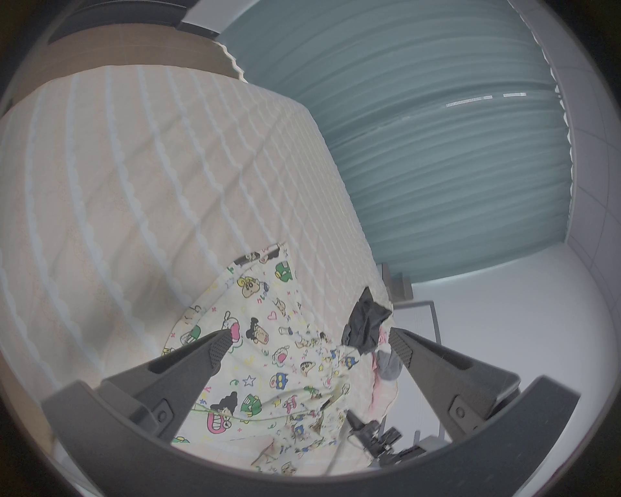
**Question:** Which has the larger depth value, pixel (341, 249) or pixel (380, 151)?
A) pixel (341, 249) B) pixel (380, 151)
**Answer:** B

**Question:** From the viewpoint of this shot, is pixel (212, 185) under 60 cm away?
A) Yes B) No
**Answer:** A

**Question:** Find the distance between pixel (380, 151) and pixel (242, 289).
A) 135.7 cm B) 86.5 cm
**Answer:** A

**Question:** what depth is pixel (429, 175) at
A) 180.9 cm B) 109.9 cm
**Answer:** B

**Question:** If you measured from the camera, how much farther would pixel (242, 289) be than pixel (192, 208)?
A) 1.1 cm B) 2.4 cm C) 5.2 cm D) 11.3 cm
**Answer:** C

